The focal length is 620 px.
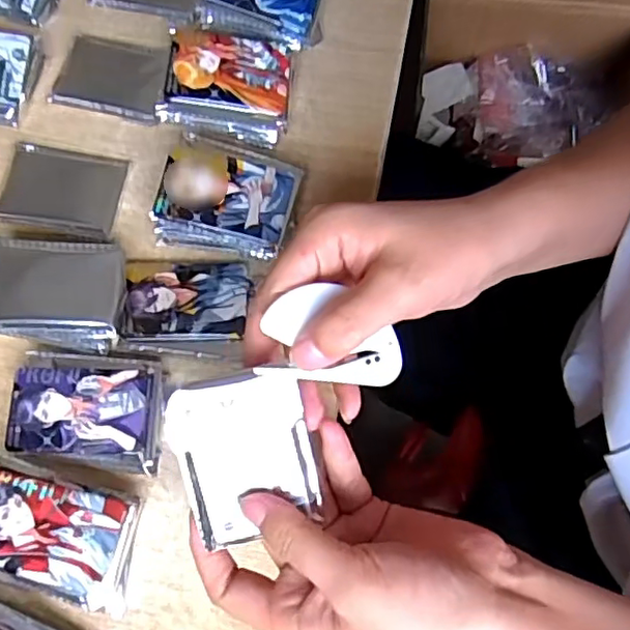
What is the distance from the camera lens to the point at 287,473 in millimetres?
308

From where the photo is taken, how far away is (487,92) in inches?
38.38

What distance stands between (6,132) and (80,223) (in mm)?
99

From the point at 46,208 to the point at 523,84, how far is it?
2.631ft

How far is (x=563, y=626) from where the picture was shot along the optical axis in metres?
0.29

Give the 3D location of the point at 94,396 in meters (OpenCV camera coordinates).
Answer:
(-0.139, 0.051, 0.390)

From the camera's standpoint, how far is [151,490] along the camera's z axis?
39.2 centimetres

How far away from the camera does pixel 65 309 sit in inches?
16.49

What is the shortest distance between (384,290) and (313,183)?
188 millimetres

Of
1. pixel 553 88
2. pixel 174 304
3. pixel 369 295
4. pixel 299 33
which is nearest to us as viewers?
pixel 369 295

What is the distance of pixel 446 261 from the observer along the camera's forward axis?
0.964ft

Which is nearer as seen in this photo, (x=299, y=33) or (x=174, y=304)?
(x=174, y=304)

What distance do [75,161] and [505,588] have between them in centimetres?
39.6

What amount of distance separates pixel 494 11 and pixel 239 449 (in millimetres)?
864

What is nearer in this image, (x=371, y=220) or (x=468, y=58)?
(x=371, y=220)

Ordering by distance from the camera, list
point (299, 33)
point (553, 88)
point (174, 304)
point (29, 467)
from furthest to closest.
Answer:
point (553, 88) → point (299, 33) → point (174, 304) → point (29, 467)

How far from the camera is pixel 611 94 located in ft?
3.19

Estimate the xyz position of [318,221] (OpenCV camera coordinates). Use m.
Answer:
(0.002, -0.045, 0.298)

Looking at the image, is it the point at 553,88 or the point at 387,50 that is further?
the point at 553,88

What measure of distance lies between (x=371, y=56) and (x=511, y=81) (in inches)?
22.87

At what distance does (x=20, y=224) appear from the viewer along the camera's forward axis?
1.441 feet

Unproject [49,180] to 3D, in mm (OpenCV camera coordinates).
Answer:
(-192, -97, 447)

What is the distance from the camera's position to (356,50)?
1.586 ft
